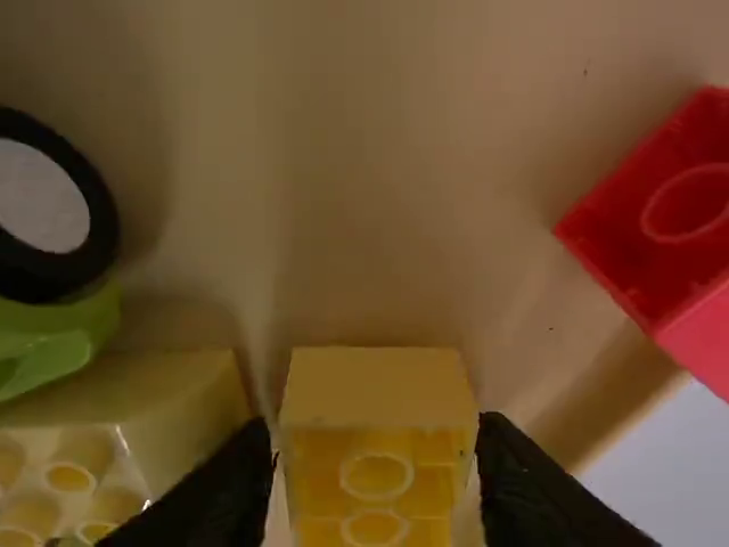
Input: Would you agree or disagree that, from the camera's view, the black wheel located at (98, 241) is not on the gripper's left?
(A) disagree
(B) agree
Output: (A) disagree
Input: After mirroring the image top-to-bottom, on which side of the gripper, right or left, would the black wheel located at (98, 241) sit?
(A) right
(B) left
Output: (B) left
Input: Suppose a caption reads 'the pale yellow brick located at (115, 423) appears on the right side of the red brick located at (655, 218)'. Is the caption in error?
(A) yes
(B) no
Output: (A) yes
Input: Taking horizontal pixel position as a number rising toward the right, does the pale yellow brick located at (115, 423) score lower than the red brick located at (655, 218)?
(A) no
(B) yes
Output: (B) yes
